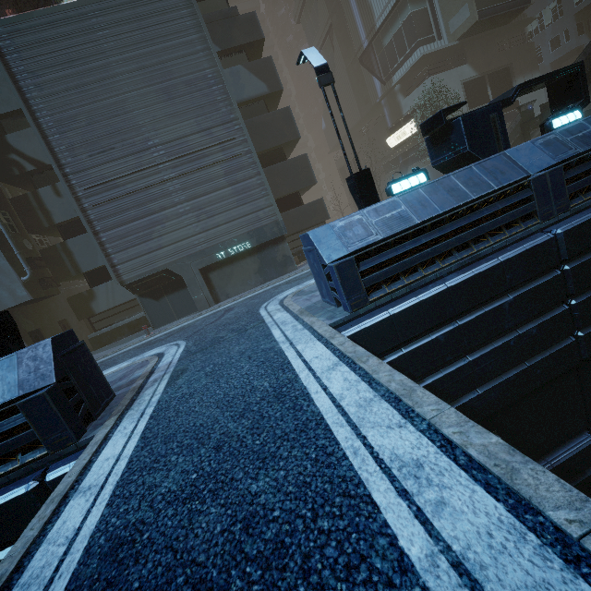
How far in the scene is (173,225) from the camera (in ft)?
50.6

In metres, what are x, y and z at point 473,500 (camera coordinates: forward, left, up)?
(2.05, -1.23, -1.42)

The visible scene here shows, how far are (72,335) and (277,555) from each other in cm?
705

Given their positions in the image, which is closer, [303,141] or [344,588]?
[344,588]

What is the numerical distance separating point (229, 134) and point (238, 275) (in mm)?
7430

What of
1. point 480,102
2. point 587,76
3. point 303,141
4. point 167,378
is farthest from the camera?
point 303,141

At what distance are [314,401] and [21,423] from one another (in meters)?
5.79

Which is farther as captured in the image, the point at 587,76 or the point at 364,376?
the point at 587,76

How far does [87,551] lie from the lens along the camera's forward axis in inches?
116

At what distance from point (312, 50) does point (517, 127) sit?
790 inches

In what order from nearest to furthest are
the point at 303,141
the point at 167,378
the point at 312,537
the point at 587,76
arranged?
1. the point at 312,537
2. the point at 167,378
3. the point at 587,76
4. the point at 303,141

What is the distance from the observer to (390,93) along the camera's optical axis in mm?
31562

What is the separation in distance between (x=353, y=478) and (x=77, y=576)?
2.69 metres

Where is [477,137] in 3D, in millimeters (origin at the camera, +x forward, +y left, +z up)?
(9383, -5791, 5029)

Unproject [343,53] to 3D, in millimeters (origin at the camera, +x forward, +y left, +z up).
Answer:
(35594, -5840, 29198)

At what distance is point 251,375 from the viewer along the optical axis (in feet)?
18.1

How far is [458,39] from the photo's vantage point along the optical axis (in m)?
25.7

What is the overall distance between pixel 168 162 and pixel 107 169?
2.86 metres

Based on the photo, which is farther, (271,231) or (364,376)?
(271,231)

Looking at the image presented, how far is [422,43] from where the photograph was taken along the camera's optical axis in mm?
26547

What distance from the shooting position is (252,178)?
631 inches

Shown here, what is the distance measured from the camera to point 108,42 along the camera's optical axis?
13.9 metres

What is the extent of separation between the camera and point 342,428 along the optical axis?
126 inches
